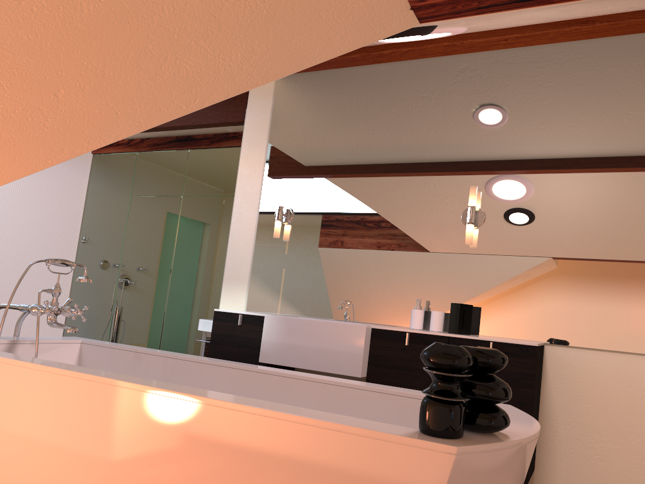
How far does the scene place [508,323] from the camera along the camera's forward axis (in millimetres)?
3003

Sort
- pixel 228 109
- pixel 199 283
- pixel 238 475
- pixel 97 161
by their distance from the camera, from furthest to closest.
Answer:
1. pixel 97 161
2. pixel 199 283
3. pixel 228 109
4. pixel 238 475

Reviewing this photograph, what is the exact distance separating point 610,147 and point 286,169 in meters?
1.95

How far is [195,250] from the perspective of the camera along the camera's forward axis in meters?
5.35

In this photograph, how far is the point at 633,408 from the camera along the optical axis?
2.72m

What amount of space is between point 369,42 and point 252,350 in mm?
2312

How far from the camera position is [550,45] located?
124 inches

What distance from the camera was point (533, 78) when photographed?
10.4ft

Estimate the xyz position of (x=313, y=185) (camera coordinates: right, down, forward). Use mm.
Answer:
(-56, -516, 3656)

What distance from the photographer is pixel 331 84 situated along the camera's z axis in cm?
374

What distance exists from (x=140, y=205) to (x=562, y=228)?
167 inches

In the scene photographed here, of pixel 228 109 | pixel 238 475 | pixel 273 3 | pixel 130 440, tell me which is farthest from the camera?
pixel 228 109

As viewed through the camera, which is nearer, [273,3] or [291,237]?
[273,3]

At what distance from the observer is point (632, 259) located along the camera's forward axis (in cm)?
279

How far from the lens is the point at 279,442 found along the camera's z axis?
53.1 inches

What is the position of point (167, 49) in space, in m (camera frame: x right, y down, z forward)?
(-0.29, -0.40, 1.04)

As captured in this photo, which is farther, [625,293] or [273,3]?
[625,293]

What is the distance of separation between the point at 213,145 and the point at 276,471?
451 centimetres

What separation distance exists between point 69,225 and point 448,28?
5099mm

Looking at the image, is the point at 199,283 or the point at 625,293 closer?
the point at 625,293

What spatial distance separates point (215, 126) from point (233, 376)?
2.52m

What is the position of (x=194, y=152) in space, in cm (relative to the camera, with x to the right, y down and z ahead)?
(-127, -111, 555)

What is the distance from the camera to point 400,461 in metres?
1.22
